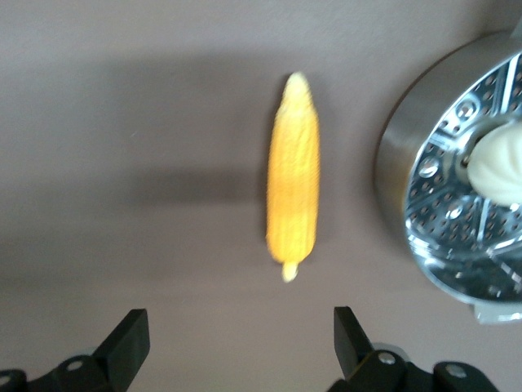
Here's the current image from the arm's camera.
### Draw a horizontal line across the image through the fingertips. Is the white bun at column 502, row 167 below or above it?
above

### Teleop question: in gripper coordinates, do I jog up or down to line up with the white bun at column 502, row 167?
up

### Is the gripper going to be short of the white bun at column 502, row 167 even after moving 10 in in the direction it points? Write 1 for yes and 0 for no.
0

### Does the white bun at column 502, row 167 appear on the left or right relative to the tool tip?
right

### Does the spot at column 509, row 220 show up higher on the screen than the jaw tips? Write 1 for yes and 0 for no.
1

